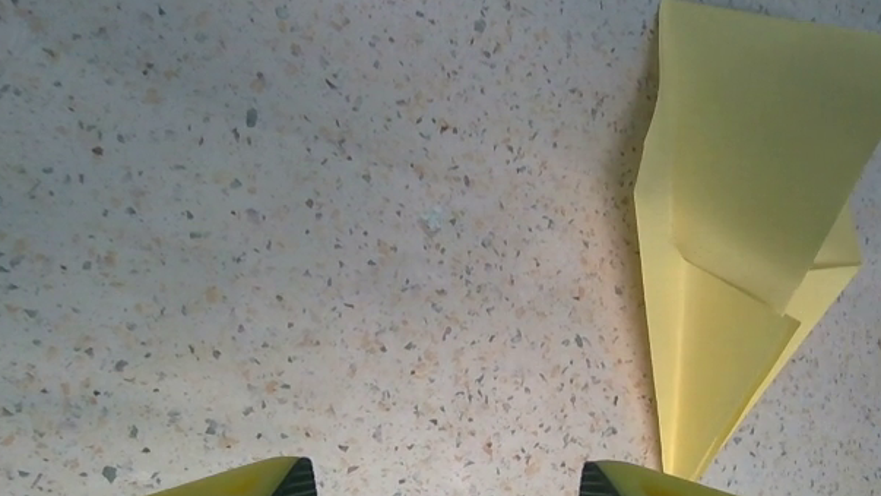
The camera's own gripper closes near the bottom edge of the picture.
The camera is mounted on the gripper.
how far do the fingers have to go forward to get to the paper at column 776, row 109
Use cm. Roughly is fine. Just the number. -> 15
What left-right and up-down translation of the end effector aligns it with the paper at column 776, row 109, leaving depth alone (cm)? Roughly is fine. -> right by 12 / up by 3
